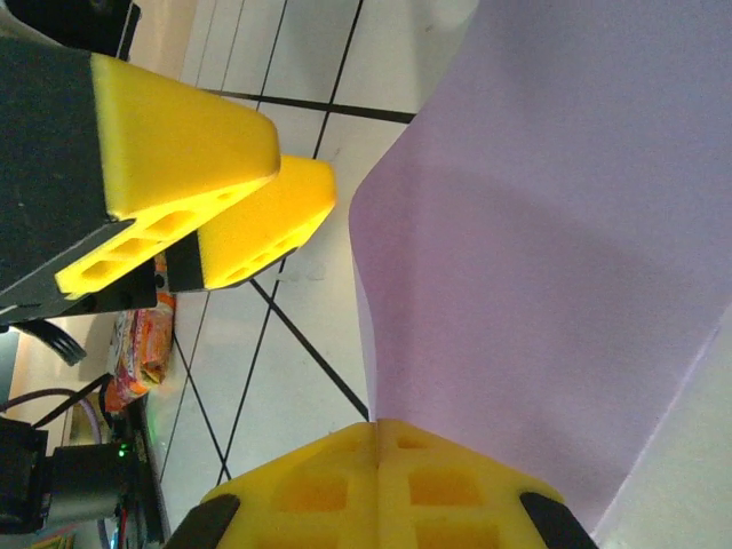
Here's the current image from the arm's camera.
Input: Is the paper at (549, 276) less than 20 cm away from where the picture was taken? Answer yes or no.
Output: yes
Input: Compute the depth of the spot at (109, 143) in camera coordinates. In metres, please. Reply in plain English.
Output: From the viewpoint of this photo, the spot at (109, 143) is 0.089 m away.
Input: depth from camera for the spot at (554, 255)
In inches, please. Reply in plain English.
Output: Relative to the camera, the spot at (554, 255) sits at a depth of 4.2 in.
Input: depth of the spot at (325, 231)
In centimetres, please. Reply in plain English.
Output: Measured from the camera, the spot at (325, 231) is 19.8 cm away.
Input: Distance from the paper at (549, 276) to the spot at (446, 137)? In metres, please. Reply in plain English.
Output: Between the spot at (446, 137) and the paper at (549, 276), the distance is 0.060 m.
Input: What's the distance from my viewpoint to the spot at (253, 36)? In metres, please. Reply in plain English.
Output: The depth of the spot at (253, 36) is 0.319 m.
